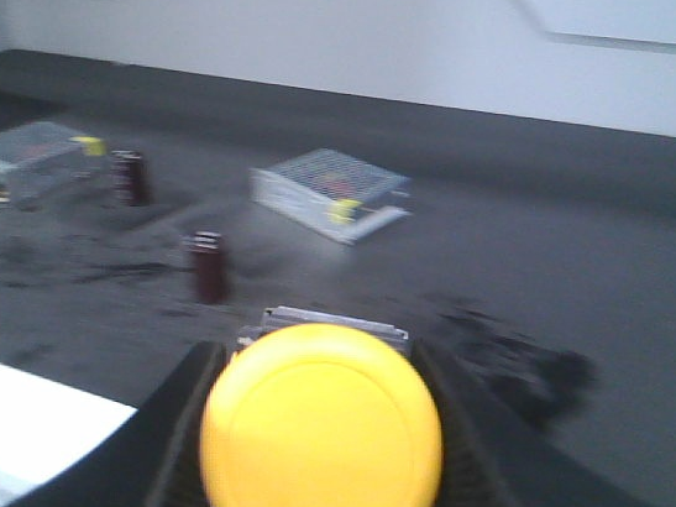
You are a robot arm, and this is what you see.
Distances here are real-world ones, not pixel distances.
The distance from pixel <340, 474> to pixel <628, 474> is 0.34m.
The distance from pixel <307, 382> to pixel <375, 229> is 0.52m.
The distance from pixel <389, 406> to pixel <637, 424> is 0.37m.
